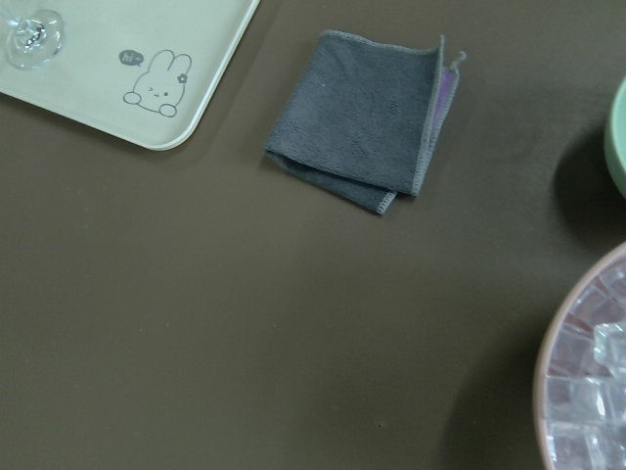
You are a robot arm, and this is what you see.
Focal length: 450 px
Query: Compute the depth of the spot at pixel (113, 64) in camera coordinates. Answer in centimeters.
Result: Around 43.7 centimetres.
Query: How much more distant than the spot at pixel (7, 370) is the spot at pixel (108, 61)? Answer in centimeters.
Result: Around 6.2 centimetres.
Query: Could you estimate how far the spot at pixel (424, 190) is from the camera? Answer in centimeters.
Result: Around 34.8 centimetres.
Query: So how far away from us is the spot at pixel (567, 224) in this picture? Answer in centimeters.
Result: Around 32.2 centimetres.
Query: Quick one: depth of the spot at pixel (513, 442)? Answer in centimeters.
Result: Around 29.4 centimetres.
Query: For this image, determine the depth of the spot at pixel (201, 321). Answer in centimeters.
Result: Around 35.6 centimetres.
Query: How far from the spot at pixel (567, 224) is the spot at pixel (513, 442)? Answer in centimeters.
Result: Around 15.3 centimetres.
